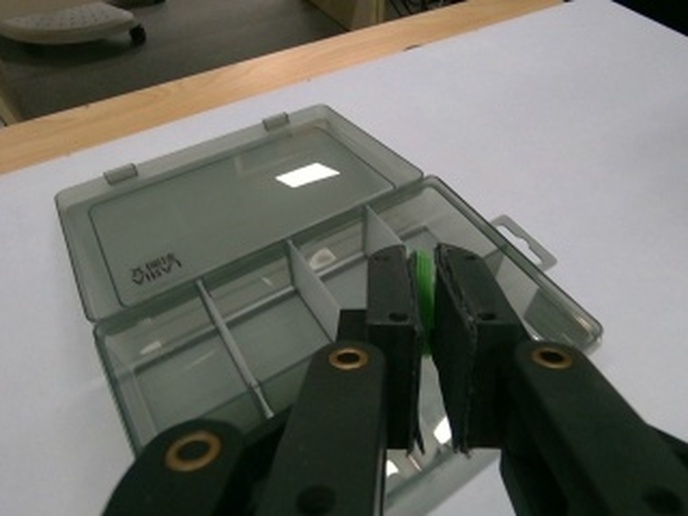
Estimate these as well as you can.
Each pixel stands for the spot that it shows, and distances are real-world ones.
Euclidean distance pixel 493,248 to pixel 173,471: 22 centimetres
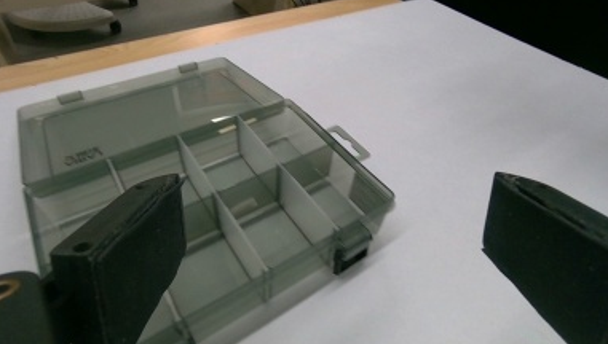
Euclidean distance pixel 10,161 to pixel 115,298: 29 centimetres
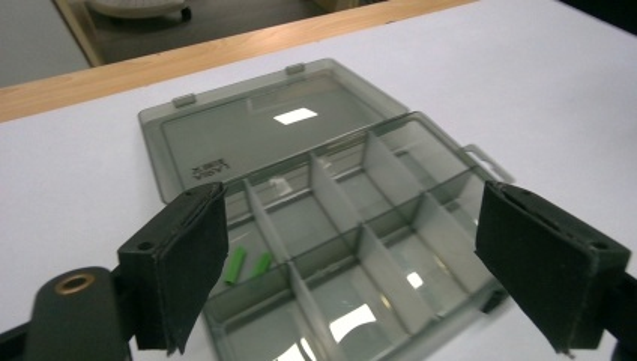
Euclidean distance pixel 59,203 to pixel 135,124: 9 centimetres
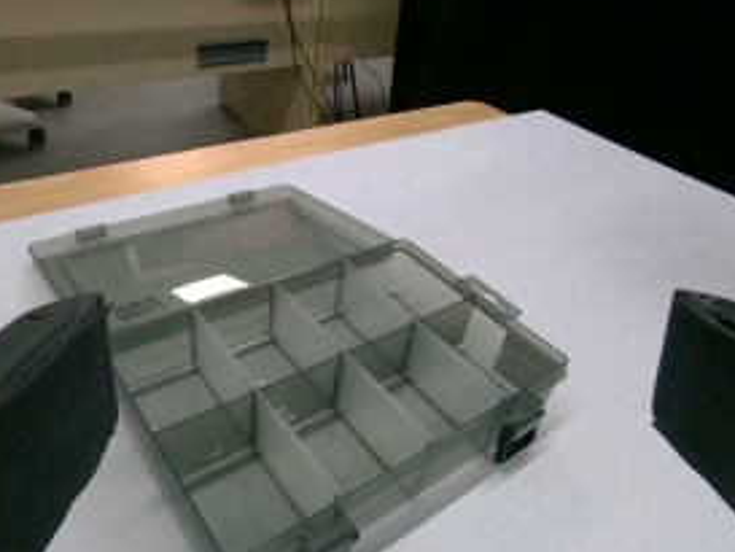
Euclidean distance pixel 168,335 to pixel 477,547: 18 centimetres
